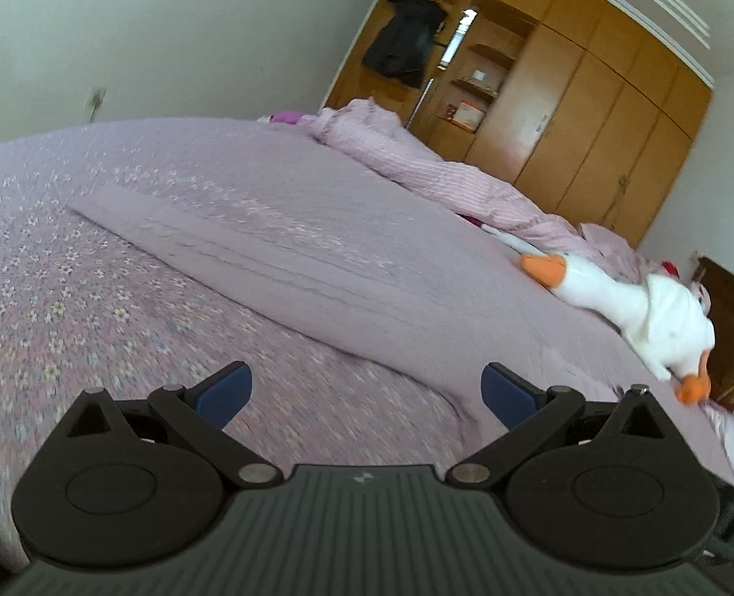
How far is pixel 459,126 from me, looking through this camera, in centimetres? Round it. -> 266
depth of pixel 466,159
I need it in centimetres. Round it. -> 264
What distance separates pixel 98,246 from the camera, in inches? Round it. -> 10
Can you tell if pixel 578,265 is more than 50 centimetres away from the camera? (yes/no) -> yes
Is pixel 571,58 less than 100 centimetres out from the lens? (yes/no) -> no
